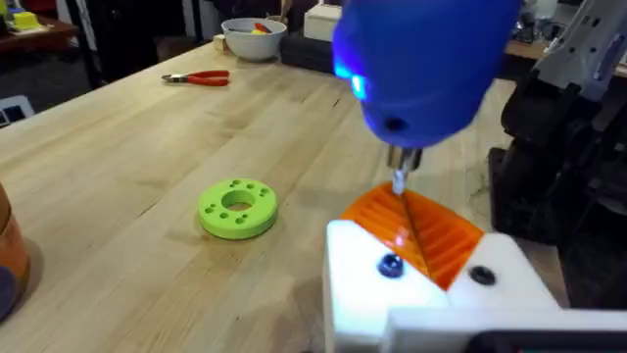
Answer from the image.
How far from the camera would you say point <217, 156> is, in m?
Its depth is about 0.513 meters.
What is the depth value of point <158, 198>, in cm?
I'd say 42.9 centimeters.
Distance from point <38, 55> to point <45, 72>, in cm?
Roughly 50.4 centimeters in a straight line.
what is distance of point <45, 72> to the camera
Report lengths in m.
2.959 meters or so.
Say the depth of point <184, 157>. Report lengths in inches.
That's 19.9 inches.
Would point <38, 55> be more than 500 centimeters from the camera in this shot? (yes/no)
No
